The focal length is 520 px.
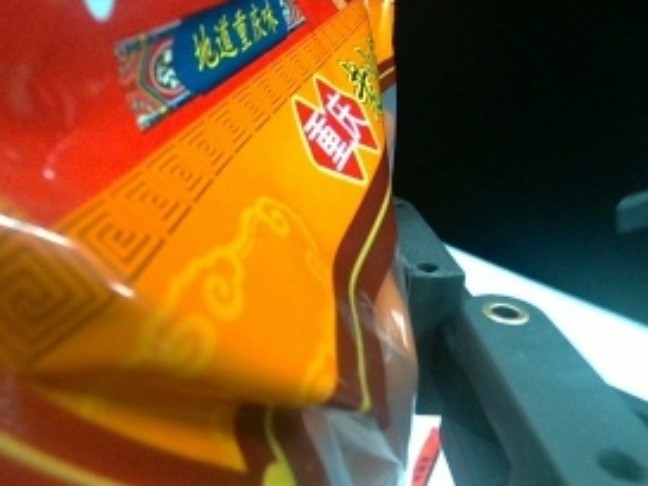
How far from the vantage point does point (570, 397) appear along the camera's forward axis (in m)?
0.06

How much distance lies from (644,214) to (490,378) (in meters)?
0.40

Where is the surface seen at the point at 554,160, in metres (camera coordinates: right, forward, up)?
(0.291, 0.688, 0.106)

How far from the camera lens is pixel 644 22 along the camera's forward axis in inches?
23.65

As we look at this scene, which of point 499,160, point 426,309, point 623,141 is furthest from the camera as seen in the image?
point 499,160

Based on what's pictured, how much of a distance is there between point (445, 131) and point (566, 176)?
0.548 ft

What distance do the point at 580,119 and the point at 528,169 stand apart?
84mm

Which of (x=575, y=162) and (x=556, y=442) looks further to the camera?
(x=575, y=162)

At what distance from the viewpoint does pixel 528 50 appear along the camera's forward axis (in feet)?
2.18

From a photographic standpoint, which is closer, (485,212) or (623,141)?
(623,141)

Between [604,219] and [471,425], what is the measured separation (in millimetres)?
677

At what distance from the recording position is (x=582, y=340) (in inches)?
20.77

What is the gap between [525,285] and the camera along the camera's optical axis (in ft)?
1.95

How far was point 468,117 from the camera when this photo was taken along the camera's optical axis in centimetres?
72.6

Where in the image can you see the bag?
[126,224]

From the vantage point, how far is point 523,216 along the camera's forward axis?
0.72m

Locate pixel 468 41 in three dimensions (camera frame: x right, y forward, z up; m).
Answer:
(0.186, 0.694, 0.264)

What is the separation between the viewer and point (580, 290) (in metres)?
0.70
